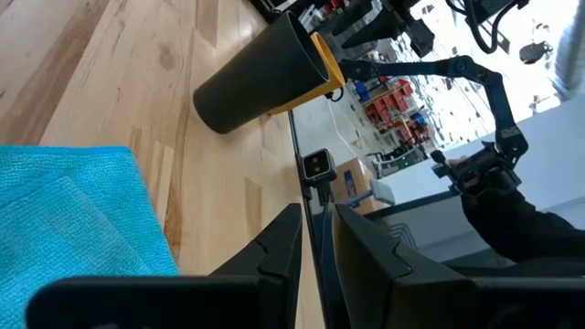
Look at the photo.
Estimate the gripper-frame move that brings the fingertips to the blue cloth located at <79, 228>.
12.5 centimetres to the left / 2.9 centimetres down / 3.9 centimetres forward
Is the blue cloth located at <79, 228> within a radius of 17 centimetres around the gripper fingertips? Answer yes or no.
Yes
